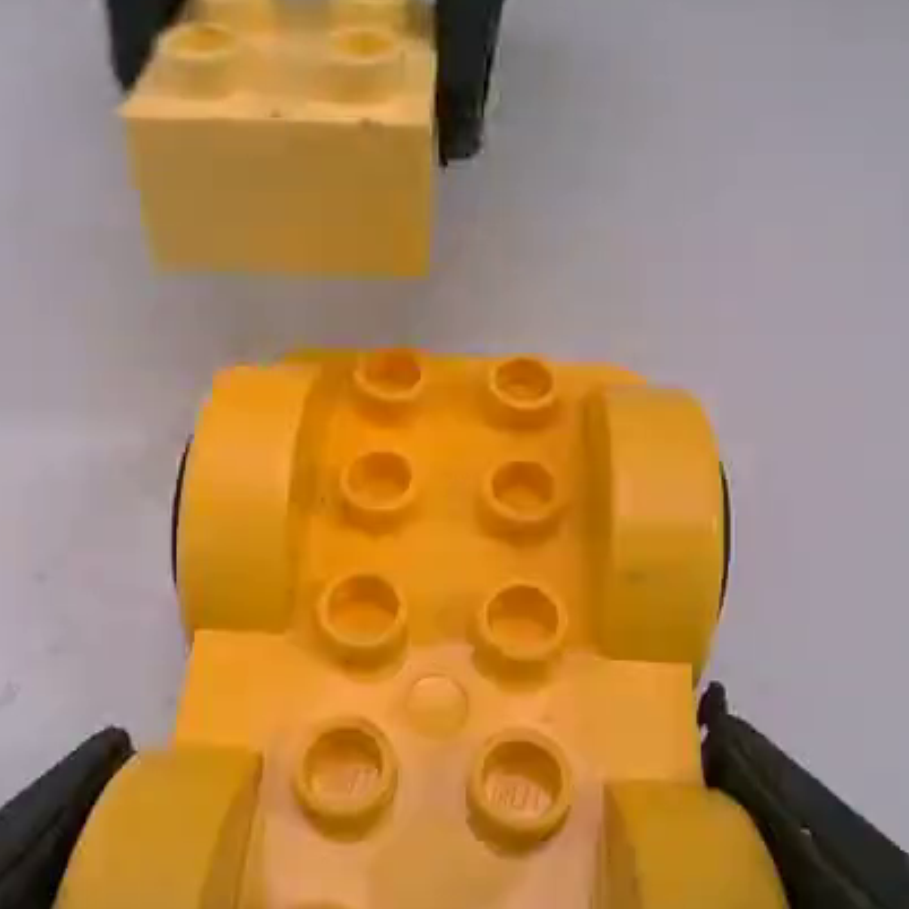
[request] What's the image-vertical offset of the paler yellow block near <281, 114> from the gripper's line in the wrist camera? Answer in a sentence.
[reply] Moving 6.4 cm up aligns it.
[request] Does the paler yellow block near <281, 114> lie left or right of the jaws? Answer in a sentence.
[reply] The answer is left.
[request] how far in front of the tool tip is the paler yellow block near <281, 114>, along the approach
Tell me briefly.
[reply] Estimated 2.4 cm.
